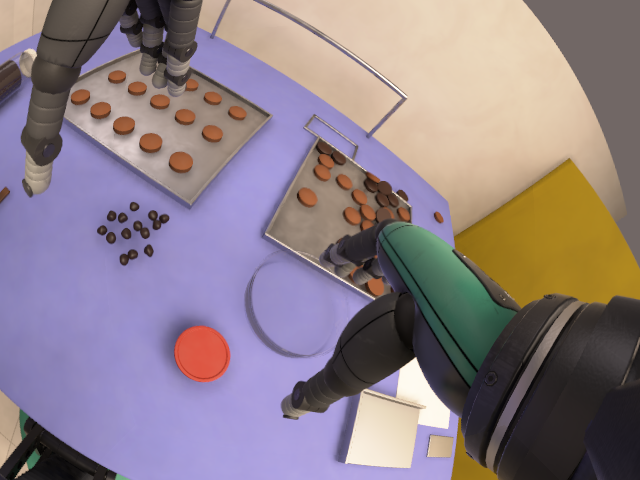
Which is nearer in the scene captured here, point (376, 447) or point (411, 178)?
point (376, 447)

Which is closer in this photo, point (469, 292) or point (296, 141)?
point (469, 292)

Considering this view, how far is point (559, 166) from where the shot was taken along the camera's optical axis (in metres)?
1.16

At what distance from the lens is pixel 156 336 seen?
0.40 m

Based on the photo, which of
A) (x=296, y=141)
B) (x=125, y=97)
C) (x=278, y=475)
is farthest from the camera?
(x=296, y=141)

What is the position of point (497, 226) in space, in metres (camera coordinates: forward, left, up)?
(1.471, -1.115, 0.085)

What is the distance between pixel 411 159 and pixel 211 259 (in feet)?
4.32

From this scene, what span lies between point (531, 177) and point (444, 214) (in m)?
0.71

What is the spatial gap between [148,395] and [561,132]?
1.98 m

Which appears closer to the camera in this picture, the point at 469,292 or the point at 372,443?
the point at 469,292

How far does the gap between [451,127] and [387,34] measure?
1.944 feet

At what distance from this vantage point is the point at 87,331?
327 millimetres

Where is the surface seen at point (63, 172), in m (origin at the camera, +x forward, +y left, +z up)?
(0.400, 0.563, 0.148)

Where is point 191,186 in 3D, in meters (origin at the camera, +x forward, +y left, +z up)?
(0.576, 0.296, 0.123)

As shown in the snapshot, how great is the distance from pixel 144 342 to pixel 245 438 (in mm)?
246

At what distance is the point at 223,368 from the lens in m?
0.39

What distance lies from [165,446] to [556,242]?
165.5cm

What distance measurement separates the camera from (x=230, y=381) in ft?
1.42

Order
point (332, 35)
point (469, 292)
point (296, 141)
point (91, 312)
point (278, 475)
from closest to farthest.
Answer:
point (469, 292) < point (91, 312) < point (278, 475) < point (296, 141) < point (332, 35)

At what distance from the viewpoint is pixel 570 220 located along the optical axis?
987 millimetres

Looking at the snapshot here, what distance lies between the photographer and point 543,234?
1124 mm

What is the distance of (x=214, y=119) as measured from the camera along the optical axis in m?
0.72

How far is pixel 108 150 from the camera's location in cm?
47.1
